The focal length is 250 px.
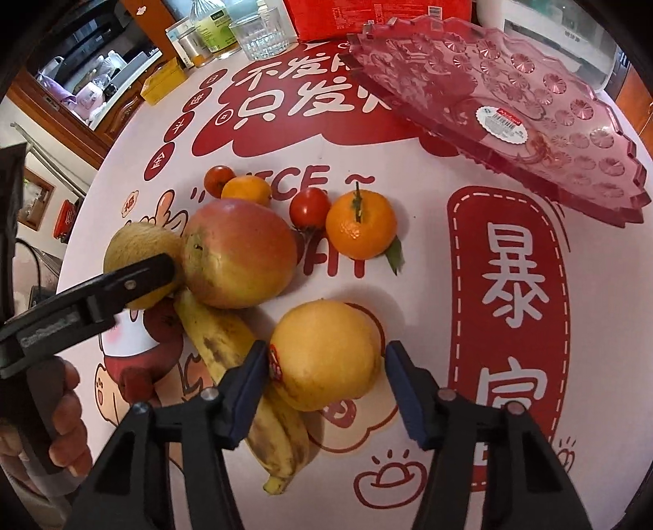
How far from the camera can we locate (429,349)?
0.418 ft

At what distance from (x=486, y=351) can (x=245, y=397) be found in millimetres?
128

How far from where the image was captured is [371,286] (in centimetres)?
14.4

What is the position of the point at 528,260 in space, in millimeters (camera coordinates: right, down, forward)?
(133, -13, 125)

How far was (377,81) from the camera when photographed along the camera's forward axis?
0.102 metres

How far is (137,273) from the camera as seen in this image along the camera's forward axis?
3.83 inches

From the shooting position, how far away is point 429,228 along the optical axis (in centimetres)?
14.5

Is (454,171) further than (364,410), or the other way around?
(454,171)

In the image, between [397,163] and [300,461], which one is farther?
[397,163]

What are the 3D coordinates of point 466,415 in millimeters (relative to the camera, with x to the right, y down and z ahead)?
(44, 43, 62)

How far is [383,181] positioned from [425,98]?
102 millimetres

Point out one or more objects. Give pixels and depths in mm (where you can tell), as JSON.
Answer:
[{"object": "spotted banana", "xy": [222, 334], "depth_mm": 123}, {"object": "pink glass plate", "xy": [550, 135]}]

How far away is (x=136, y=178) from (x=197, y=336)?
290 millimetres

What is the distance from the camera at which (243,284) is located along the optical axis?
113mm

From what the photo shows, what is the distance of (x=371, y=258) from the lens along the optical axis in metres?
0.148

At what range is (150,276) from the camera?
0.350ft

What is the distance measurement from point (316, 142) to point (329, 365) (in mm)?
174

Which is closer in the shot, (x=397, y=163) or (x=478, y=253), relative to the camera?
(x=478, y=253)
